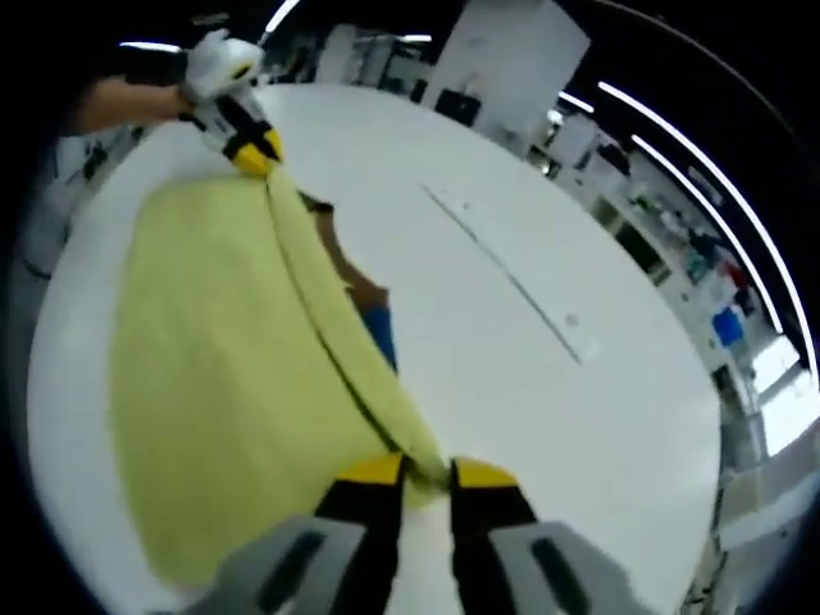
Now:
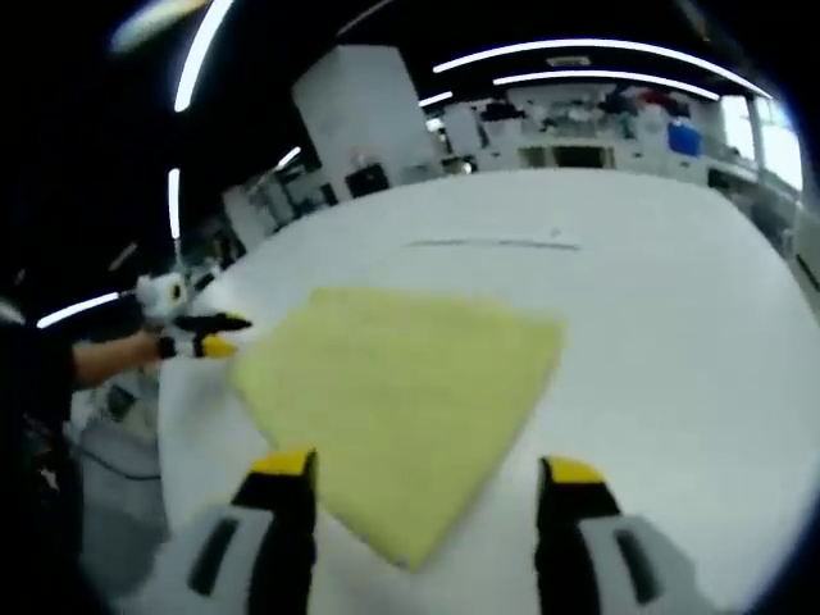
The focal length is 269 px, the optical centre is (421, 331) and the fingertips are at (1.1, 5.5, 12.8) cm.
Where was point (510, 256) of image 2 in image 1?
[508, 306]
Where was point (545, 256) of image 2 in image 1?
[543, 340]
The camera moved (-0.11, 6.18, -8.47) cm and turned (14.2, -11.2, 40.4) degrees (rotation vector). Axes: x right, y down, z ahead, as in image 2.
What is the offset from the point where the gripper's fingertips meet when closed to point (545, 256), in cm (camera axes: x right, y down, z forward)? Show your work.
In image 1: (543, 340)
Lens distortion: too large to triangulate
Estimated depth ≈ 29.4 cm
Right of the camera ≈ 15.1 cm
Down from the camera ≈ -9.1 cm
From the fingertips = (right, down, depth) - fingertips = (15.1, -9.1, 29.4) - (1.1, 5.5, 12.8) = (14.0, -14.6, 16.6) cm
Between the fingers? no
